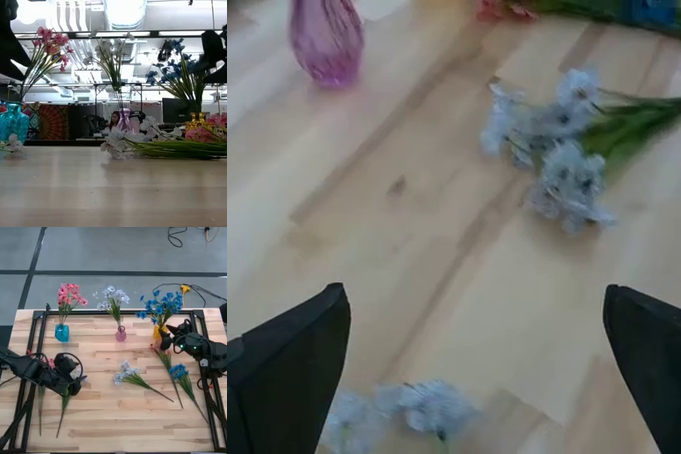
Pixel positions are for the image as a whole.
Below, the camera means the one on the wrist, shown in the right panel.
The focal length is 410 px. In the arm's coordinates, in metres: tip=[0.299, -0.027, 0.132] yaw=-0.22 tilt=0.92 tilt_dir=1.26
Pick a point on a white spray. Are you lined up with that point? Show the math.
White spray: pixel (559, 144)
Where the gripper would land if lowered vertically: (436, 392)
Gap right in the picture ~ 0.092 m
Gap up in the picture ~ 0.177 m
Picture right, in the arm's axes = (cos(yaw), sin(yaw)) = (cos(-0.22), sin(-0.22)) = (0.976, -0.218)
Picture up, in the arm's axes = (-sin(yaw), cos(yaw)) = (0.218, 0.976)
Move = gap right * picture right + gap up * picture up = 0.092 * (0.976, -0.218) + 0.177 * (0.218, 0.976) = (0.128, 0.153) m
Goal = tip + move = (0.299, -0.027) + (0.128, 0.153) = (0.427, 0.126) m
Distance to move = sqrt(0.128**2 + 0.153**2) = 0.199 m
Lined up (within 0.02 m)? 0.199 >= 0.02, so no
